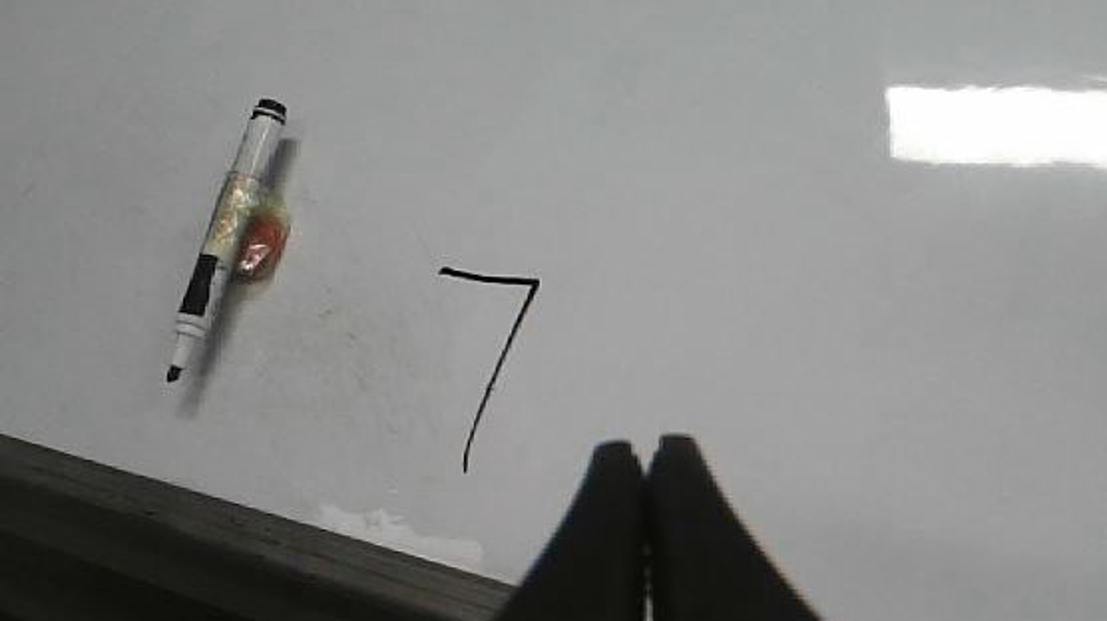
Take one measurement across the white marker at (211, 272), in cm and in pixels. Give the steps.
Actual size ~ 13.7 cm
Opposite edges: (171, 380), (276, 102)
Size in pixels = sqrt((276 - 171)**2 + (380 - 102)**2) = 297 px
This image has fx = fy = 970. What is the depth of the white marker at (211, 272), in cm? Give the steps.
Depth = focal length * actual size / size in pixels = 970 * 13.7 / 297 = 44.7 cm
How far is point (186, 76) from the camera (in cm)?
52.9
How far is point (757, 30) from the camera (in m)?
0.413
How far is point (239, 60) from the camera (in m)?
0.519
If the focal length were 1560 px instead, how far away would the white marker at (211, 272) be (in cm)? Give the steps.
Depth = focal length * actual size / size in pixels = 1560 * 13.7 / 297 = 72.0 cm
